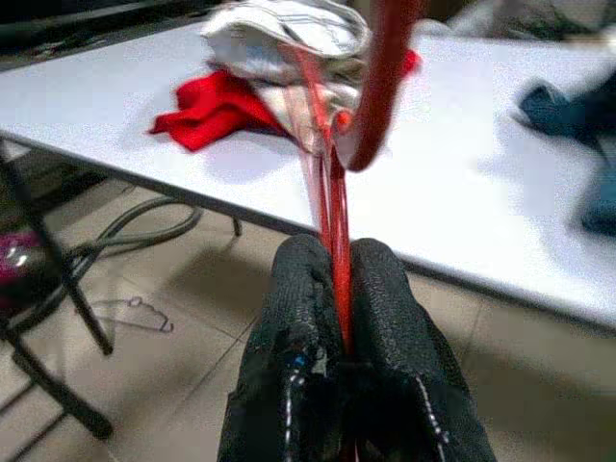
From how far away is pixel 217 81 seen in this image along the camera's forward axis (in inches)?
17.89

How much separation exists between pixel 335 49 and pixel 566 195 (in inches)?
10.86

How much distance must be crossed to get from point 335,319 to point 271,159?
326mm

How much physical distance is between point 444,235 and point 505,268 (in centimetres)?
4.6

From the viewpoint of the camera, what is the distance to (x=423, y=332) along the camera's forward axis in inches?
2.47

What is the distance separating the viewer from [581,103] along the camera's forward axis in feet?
1.178

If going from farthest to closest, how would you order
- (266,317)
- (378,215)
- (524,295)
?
(378,215) → (524,295) → (266,317)

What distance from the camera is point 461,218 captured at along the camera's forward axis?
0.291 meters

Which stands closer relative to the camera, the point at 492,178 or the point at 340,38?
the point at 492,178

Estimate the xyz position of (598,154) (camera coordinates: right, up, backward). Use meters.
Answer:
(0.271, 0.068, -0.360)

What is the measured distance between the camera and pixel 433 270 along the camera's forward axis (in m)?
0.252

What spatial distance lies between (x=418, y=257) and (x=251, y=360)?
0.214m

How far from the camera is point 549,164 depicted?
1.156ft

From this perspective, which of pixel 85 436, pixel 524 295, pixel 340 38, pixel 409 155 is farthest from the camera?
pixel 85 436

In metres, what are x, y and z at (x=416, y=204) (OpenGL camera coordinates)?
(0.086, 0.018, -0.308)

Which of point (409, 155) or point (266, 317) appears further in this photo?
point (409, 155)

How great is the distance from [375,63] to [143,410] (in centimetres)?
101.2

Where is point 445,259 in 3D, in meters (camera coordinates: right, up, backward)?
(0.091, -0.021, -0.257)

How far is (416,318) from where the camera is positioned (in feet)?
0.213

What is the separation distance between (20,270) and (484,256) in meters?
1.287

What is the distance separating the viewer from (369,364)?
0.060 m

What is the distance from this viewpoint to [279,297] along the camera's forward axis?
0.218 feet

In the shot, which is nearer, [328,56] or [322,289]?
[322,289]
